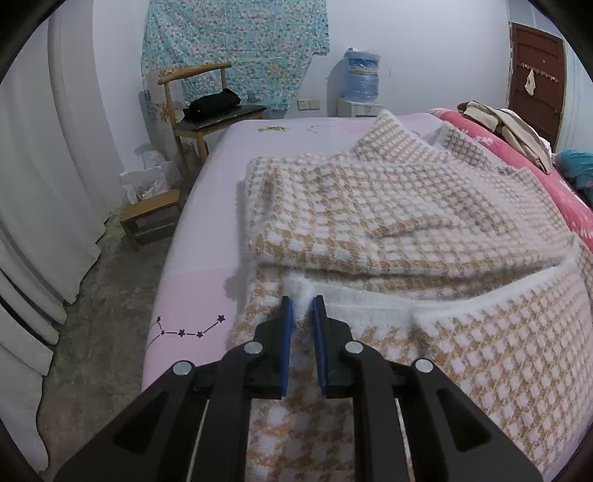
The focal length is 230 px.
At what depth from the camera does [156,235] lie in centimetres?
91.2

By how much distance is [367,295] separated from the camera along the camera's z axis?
12.5 cm

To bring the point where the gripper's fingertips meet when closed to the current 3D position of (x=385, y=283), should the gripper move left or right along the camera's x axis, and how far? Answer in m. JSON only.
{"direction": "right", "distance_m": 0.055}

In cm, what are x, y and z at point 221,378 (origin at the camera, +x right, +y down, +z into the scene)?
(-2.5, 4.3, 6.4)

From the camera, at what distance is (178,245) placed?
19.8cm

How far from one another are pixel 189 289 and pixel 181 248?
0.053 m

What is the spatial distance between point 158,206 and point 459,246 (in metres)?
0.977

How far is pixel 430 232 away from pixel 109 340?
0.971m

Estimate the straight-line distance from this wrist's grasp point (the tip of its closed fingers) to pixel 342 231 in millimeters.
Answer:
57

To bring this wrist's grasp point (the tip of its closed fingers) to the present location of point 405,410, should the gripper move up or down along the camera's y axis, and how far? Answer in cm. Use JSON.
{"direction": "down", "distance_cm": 2.2}

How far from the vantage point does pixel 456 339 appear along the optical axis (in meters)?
0.096

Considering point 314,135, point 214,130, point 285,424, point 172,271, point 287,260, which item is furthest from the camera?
point 214,130

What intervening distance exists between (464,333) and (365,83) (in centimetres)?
172.8

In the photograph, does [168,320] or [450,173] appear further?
[450,173]

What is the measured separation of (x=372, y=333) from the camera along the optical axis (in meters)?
0.112

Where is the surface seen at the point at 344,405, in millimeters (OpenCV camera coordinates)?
(23, 76, 91)

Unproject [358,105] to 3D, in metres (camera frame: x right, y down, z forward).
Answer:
(0.437, -1.019, 1.334)

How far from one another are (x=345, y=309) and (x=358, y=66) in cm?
171.7

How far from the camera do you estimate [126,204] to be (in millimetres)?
1159

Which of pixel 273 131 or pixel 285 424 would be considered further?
pixel 273 131

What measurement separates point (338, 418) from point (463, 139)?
41.9 centimetres

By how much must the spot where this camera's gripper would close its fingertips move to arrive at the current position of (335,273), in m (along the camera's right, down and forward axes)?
(0.024, -0.021, 0.004)

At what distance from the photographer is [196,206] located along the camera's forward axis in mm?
237

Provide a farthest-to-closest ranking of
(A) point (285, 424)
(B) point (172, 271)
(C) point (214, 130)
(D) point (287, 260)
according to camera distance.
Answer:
(C) point (214, 130)
(B) point (172, 271)
(D) point (287, 260)
(A) point (285, 424)

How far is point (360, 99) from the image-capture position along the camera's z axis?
4.405 feet

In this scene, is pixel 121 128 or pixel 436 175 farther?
pixel 121 128

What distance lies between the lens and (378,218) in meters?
0.161
